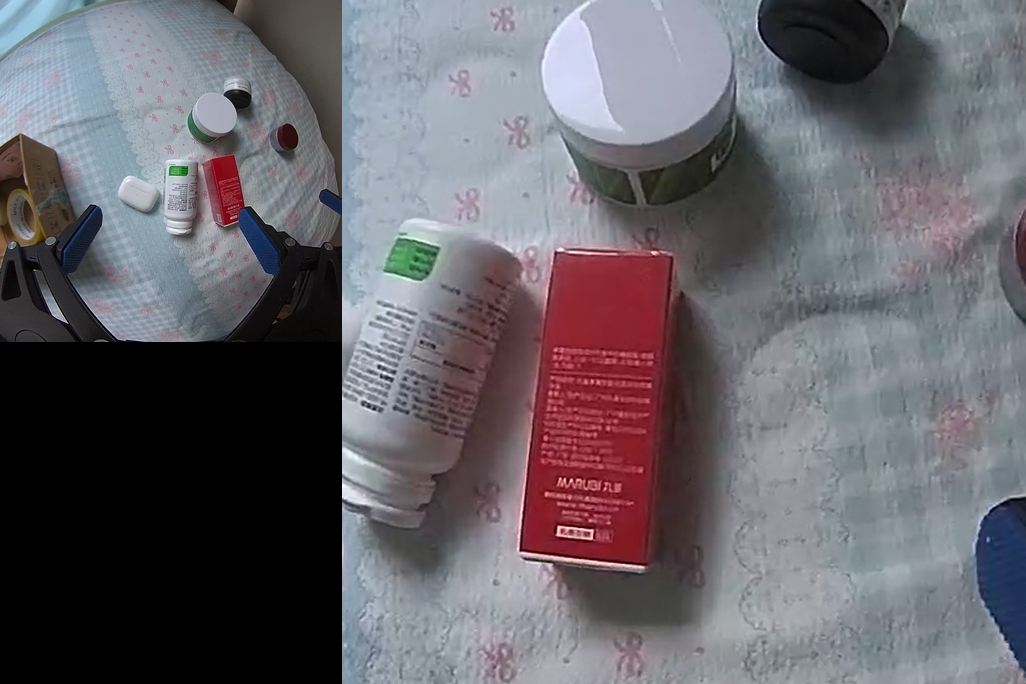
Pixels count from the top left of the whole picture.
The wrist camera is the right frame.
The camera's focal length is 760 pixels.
<question>Estimate the camera's range to the white pill bottle @ (419, 365).</question>
<answer>243 mm.</answer>
<question>How long is the red box @ (605, 406), as best you can tell?</question>
<answer>102 mm.</answer>
<question>Is the red box @ (605, 406) more than 20 mm wide, edge to edge? Return a boolean.</question>
<answer>True</answer>
<question>How far is the white-lidded green jar @ (641, 93) from where the picture was taken?</question>
<answer>250 mm.</answer>
<question>distance from camera to the black-lidded jar @ (834, 7)?</question>
<answer>258 mm.</answer>
<question>How far back from the lens is the red box @ (605, 406)?</question>
<answer>235 mm.</answer>
